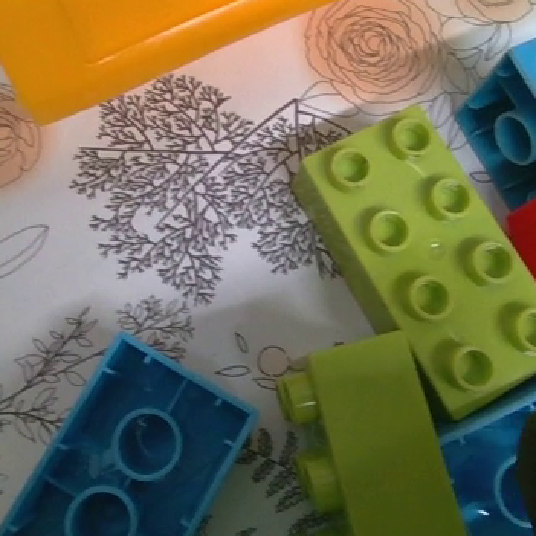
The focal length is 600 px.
Quick one: tapping the blue lego at pixel <104, 518> to move it farther from the studded lime lego at pixel <431, 266>. left or right side, as seen in the image?
Right

In 'from the camera, the studded lime lego at pixel <431, 266> is on the ___ of the blue lego at pixel <104, 518>', which option is incorrect, left or right?
Left

